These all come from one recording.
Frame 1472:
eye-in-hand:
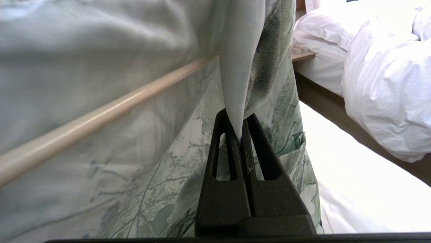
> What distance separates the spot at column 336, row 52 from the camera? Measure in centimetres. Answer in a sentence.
The estimated depth of the spot at column 336, row 52 from the camera is 112.3 centimetres.
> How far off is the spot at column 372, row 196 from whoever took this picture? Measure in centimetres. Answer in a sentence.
The camera is separated from the spot at column 372, row 196 by 40.4 centimetres.
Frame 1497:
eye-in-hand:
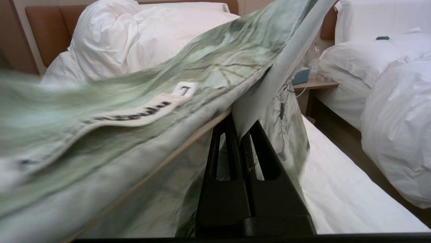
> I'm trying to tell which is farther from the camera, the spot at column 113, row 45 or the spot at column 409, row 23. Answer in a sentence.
Of the pair the spot at column 113, row 45 and the spot at column 409, row 23, the one farther out is the spot at column 409, row 23.
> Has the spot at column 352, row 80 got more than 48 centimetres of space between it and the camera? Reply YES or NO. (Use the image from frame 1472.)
YES
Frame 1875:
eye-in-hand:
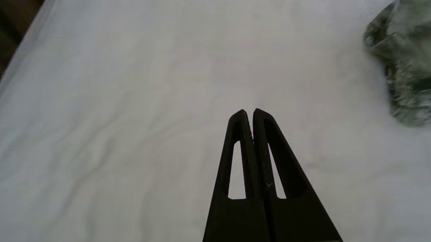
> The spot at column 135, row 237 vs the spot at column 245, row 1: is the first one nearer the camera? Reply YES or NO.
YES
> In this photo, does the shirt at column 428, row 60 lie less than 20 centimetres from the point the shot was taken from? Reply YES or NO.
NO
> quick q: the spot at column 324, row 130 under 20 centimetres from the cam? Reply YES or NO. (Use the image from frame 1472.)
NO
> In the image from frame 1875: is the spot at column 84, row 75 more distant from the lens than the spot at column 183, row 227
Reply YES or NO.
YES
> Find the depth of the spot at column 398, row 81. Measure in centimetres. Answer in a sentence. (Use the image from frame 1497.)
The range from the camera to the spot at column 398, row 81 is 87.7 centimetres.
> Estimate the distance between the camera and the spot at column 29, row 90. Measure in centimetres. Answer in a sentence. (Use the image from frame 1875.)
The estimated depth of the spot at column 29, row 90 from the camera is 38.3 centimetres.
